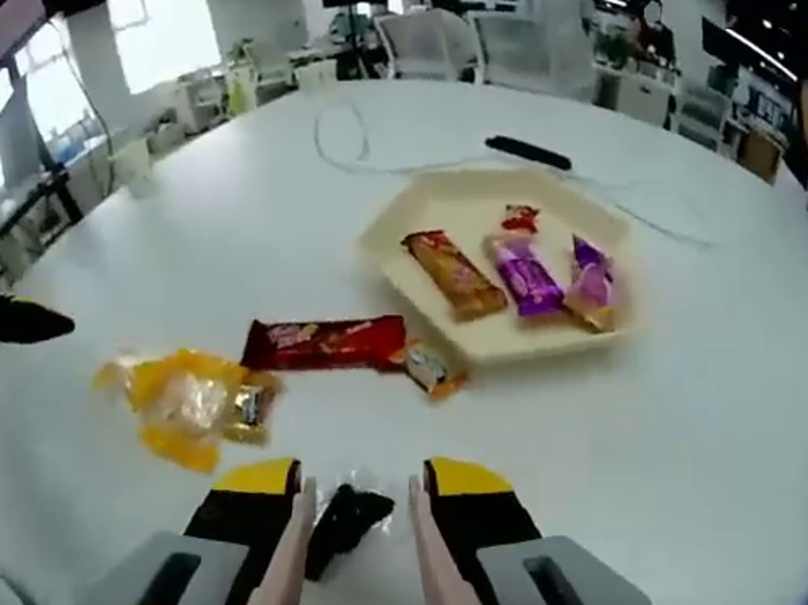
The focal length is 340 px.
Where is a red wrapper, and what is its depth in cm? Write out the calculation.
Pixel: (359, 341)
Opposite edges: (247, 343), (403, 343)
Apparent size = 403 - 247 = 156 px
Real size ≈ 9.4 cm
Depth = focal length · real size / apparent size = 340 · 9.4 / 156 = 20.5 cm
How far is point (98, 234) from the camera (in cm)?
40.2
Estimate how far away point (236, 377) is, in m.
0.189
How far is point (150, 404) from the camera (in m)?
0.176
